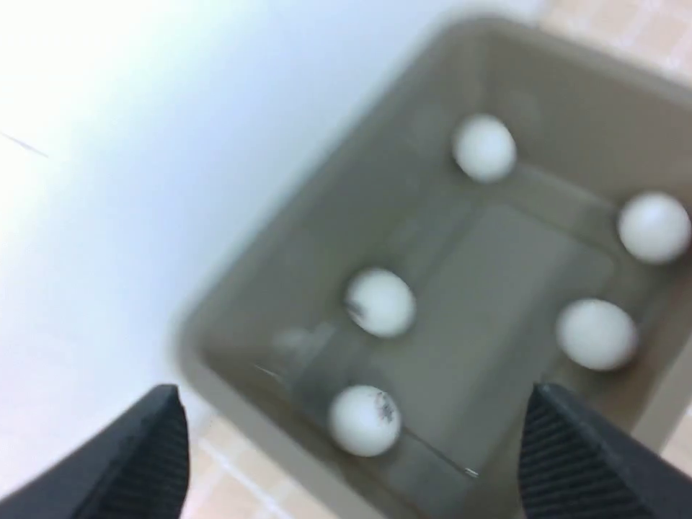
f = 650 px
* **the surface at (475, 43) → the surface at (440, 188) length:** 10.1 cm.
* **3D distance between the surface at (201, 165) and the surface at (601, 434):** 24.8 cm.
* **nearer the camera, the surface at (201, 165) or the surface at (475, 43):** The surface at (201, 165).
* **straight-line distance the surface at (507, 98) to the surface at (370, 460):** 25.9 cm.
